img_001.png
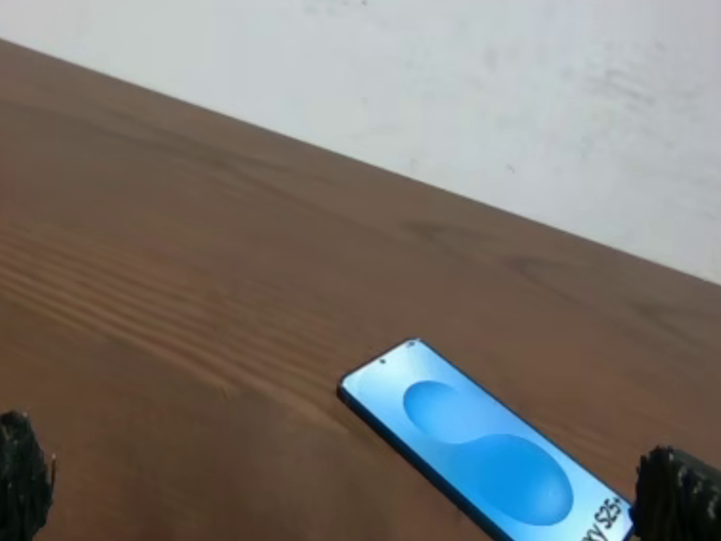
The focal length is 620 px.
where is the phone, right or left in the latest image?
right
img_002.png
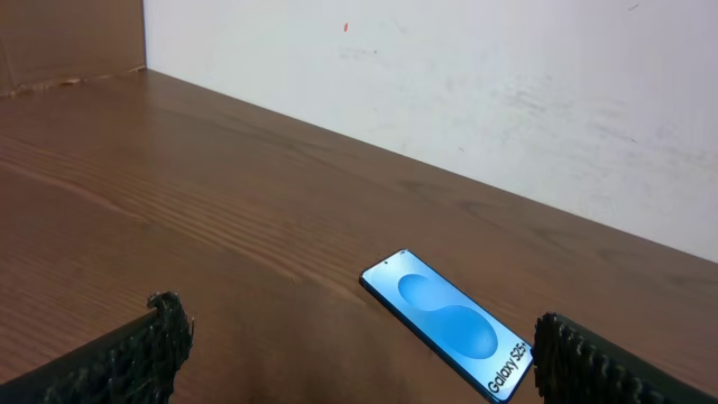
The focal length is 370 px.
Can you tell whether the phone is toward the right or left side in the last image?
right
